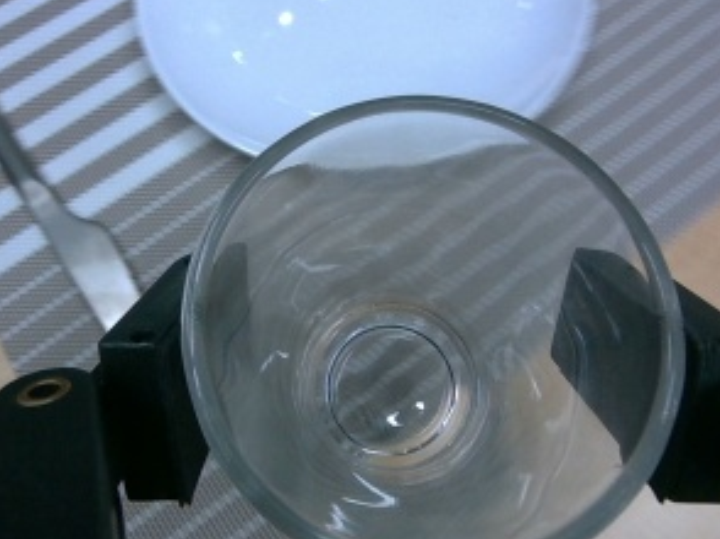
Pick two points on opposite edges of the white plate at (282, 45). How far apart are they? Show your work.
Real size ≈ 18.4 cm
Edge pixels: (150, 62), (576, 62)
Apparent size = 576 − 150 = 426 px
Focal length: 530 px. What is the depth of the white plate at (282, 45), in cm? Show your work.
Distance from the camera = focal length × real size ÷ apparent size = 530 × 18.4 ÷ 426 = 22.9 cm
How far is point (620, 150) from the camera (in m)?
0.226
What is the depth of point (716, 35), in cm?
24.1
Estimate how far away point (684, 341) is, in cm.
7.5
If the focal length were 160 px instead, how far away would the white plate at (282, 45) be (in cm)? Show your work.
Distance from the camera = focal length × real size ÷ apparent size = 160 × 18.4 ÷ 426 = 6.9 cm
